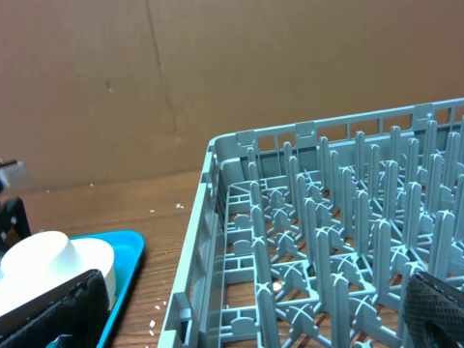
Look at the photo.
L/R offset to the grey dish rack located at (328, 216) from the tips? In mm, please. Around 91 mm to the right.
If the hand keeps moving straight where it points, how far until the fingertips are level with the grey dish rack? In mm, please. Roughly 269 mm ahead of the tips.
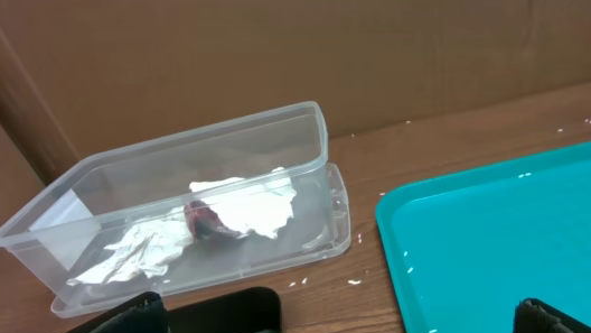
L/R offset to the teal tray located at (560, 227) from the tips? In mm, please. Around 201 mm to the right.
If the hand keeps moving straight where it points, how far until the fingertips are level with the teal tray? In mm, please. Roughly 211 mm ahead of the tips.
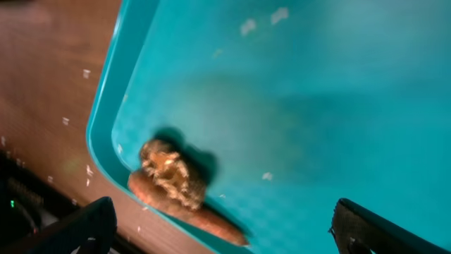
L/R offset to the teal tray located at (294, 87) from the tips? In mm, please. Around 48 mm to the right.
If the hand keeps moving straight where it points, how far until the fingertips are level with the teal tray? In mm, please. Roughly 79 mm ahead of the tips.
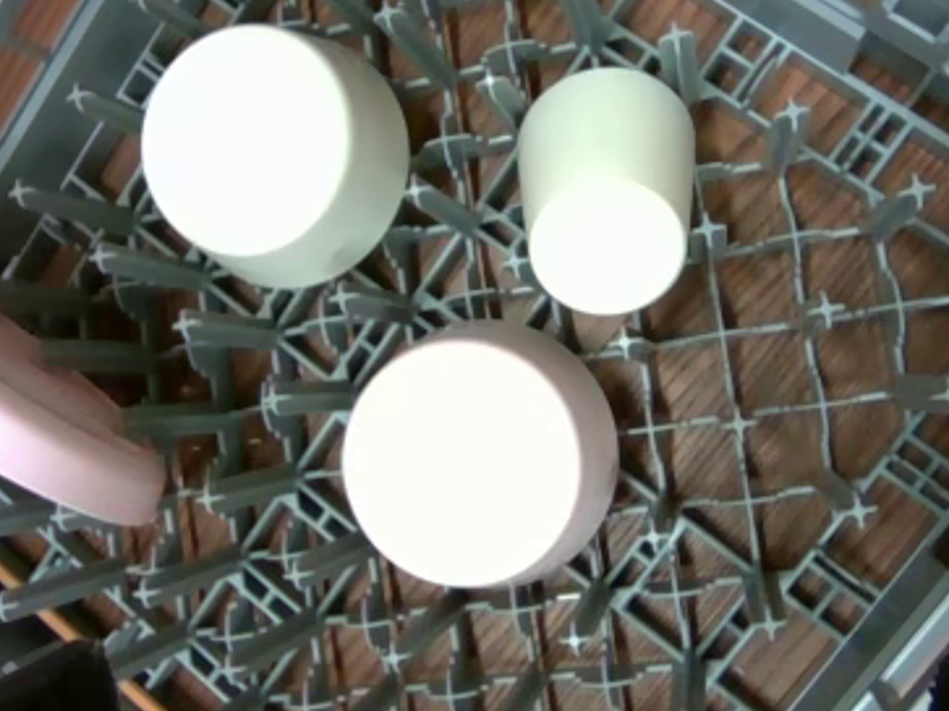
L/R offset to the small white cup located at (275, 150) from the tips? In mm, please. Around 105 mm to the left.
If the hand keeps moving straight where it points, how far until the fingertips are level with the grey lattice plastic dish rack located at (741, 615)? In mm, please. Roughly 238 mm ahead of the tips.
